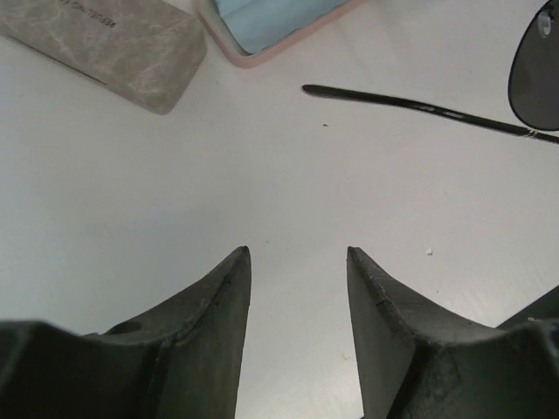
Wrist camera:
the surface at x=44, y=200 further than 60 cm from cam No
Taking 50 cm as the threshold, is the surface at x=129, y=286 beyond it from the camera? No
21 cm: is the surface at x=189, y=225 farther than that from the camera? Yes
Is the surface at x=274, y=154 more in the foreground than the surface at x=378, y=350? No
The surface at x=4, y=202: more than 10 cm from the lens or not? Yes
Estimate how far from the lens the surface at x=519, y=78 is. 19.3 cm
